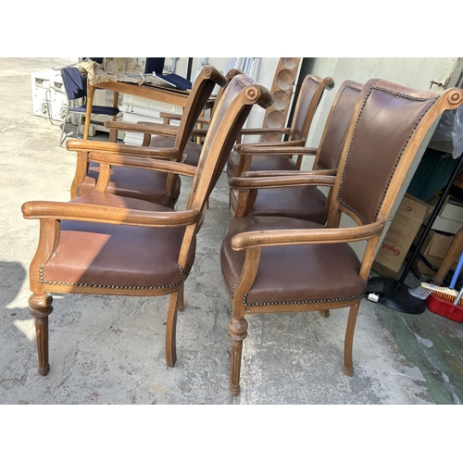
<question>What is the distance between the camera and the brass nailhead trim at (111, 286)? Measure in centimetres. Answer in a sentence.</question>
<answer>The camera sees the brass nailhead trim at (111, 286) at a depth of 145.6 centimetres.</answer>
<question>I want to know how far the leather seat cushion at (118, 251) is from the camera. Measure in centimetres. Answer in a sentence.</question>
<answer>The leather seat cushion at (118, 251) has a depth from the camera of 147.5 centimetres.</answer>
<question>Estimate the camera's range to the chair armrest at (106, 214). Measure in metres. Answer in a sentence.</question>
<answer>Measured from the camera, the chair armrest at (106, 214) is 1.366 metres away.</answer>
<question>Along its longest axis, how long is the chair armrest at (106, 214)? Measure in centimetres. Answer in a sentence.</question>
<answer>End to end, the chair armrest at (106, 214) spans about 48.9 centimetres.</answer>
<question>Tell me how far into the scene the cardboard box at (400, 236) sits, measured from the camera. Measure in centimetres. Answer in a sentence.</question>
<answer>In camera coordinates, the cardboard box at (400, 236) has a depth of 239.4 centimetres.</answer>
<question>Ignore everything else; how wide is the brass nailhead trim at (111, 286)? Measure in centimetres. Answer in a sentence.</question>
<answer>For the brass nailhead trim at (111, 286), the width is 1.1 centimetres.</answer>
